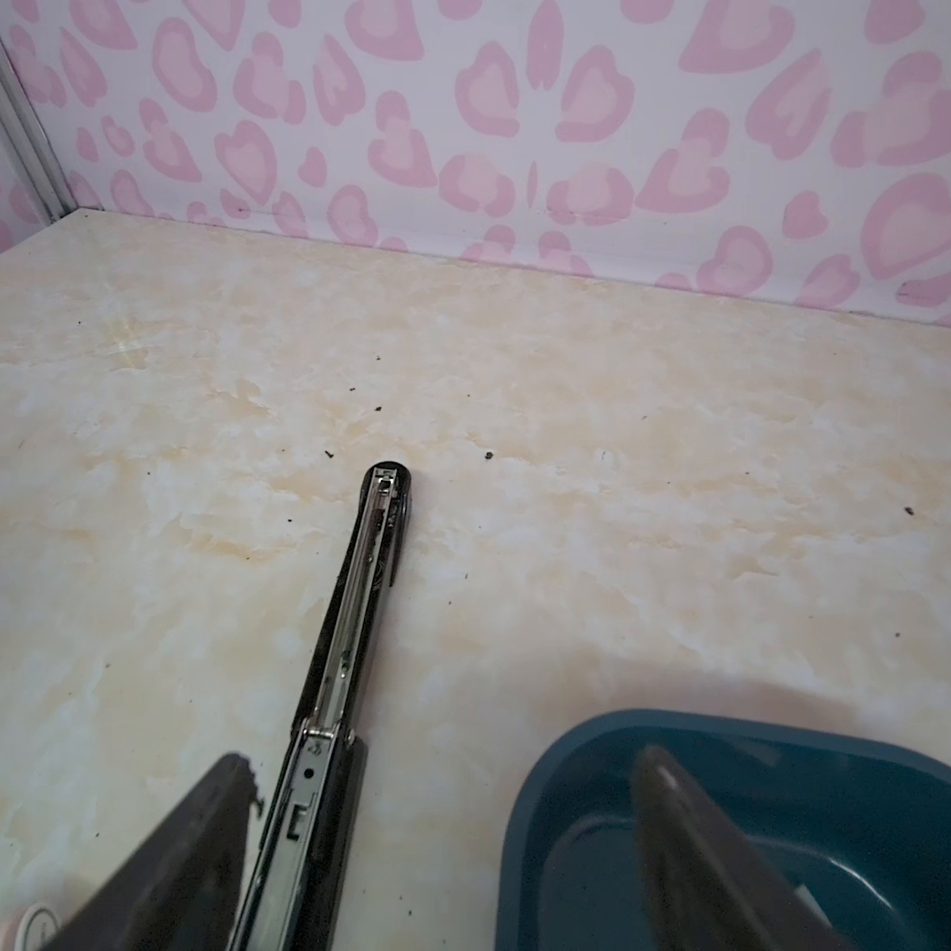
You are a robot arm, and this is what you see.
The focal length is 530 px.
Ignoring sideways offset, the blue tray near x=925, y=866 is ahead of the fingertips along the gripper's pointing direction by 4.1 centimeters.
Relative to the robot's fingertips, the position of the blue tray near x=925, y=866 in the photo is lower.
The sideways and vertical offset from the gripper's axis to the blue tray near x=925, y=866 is 16.6 centimeters to the right and 10.2 centimeters down.
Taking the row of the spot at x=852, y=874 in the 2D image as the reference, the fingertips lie above it.
